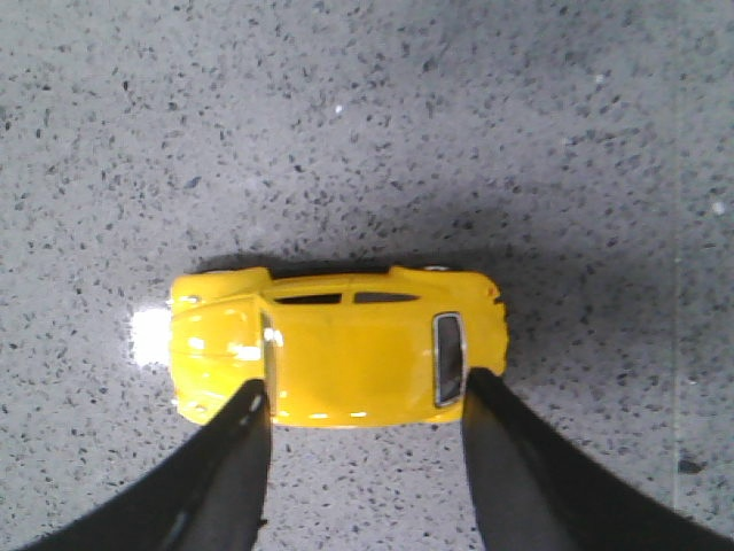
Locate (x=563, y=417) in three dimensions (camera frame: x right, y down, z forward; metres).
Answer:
(0.066, 0.051, 0.188)

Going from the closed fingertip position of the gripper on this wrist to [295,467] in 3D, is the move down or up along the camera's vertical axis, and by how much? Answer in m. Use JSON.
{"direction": "down", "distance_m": 0.038}

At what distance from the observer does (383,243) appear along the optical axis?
0.607 ft

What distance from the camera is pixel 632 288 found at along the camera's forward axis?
7.18 inches

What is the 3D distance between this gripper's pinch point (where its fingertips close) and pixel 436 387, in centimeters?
4.3

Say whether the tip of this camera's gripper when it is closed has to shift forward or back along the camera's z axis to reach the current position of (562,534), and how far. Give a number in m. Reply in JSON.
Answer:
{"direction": "back", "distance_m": 0.053}

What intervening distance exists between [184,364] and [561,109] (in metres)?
0.139

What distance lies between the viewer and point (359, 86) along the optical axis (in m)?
0.180

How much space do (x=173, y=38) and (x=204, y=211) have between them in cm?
5.5

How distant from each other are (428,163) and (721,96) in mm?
92

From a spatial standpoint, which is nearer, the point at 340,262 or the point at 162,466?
the point at 162,466

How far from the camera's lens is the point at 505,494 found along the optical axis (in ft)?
0.288

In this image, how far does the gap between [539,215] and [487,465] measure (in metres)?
0.104

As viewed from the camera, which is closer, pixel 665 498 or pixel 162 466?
pixel 162 466

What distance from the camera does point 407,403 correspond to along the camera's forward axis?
155 millimetres

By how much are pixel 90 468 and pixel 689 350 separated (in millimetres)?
205

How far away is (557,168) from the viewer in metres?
0.180

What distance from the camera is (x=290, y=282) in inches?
6.82

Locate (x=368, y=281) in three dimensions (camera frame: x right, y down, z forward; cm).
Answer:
(0.2, 0.6, 16.7)

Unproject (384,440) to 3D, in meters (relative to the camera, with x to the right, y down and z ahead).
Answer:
(0.007, 0.060, 0.192)

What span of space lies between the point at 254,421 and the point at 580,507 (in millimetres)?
52

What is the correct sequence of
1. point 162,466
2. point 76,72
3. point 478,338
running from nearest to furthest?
1. point 162,466
2. point 478,338
3. point 76,72

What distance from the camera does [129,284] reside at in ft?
0.623

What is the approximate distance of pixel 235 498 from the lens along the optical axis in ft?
0.282

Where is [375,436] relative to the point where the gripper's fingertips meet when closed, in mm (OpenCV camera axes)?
(1, 27, 76)

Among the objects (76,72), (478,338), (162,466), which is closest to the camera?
(162,466)
